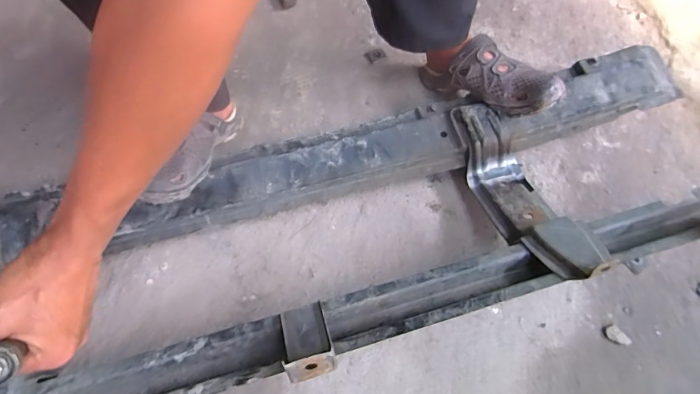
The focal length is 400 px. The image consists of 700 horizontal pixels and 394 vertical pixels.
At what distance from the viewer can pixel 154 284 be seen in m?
0.591

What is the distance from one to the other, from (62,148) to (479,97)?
28.08 inches

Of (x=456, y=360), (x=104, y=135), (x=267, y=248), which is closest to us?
(x=104, y=135)

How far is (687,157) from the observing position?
721mm

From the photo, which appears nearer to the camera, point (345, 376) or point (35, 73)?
point (345, 376)

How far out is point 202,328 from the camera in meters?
0.555

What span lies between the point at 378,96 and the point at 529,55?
336mm

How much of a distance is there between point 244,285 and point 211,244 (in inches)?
3.40

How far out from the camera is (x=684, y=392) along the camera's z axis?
1.805 ft

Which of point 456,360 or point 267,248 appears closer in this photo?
point 456,360

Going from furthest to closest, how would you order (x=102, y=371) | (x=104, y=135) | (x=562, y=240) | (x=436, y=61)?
(x=436, y=61), (x=562, y=240), (x=102, y=371), (x=104, y=135)

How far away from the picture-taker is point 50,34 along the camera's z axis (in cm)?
76.5

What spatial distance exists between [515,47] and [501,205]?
40.4cm

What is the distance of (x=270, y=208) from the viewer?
23.88 inches

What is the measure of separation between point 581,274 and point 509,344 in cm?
16.2

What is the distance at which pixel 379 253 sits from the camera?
0.626m

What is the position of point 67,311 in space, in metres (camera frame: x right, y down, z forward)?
(-0.221, 0.090, 0.314)

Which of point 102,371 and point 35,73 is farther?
point 35,73

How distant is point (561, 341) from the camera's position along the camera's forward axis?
57.1 cm

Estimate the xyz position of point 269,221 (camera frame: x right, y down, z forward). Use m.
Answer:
(-0.128, 0.040, 0.637)

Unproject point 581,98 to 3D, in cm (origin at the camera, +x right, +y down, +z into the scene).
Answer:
(37.5, -15.9, 64.1)

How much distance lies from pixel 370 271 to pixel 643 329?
409 mm

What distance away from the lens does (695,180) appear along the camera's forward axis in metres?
0.691
